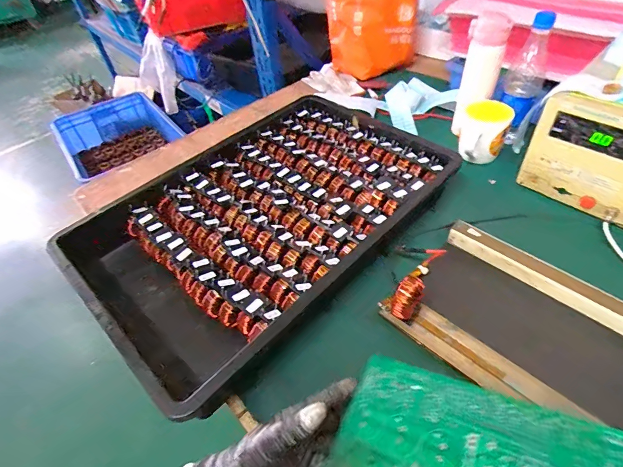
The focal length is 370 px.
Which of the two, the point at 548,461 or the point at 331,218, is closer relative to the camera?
the point at 548,461

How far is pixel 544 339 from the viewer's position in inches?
18.05

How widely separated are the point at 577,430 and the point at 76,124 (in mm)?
2101

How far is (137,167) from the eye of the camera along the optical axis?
79.3 cm

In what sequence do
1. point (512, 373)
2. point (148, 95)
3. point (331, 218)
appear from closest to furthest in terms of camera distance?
point (512, 373) → point (331, 218) → point (148, 95)

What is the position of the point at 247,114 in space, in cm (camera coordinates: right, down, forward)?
(-15.3, -28.7, 89.1)

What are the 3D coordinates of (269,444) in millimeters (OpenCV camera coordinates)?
(-38, 192, 337)

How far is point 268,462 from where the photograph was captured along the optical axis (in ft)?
1.116

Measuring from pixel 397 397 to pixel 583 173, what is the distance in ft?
1.563

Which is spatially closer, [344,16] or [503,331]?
[503,331]

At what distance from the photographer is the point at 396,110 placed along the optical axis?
83.1 cm

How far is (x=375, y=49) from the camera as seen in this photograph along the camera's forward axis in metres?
0.932

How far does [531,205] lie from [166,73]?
1.428m

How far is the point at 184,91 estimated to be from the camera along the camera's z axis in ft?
4.706

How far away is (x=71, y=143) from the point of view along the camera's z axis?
6.171 ft

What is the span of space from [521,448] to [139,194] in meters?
0.612

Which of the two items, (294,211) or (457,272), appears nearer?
(457,272)

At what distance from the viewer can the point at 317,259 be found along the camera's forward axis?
511 mm

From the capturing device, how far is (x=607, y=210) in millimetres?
559

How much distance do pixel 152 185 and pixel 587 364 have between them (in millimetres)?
679

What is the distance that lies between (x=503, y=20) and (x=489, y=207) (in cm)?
32.7

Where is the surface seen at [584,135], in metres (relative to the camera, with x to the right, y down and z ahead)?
(0.402, -0.145, 0.526)

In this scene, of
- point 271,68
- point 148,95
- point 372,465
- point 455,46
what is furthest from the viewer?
point 148,95
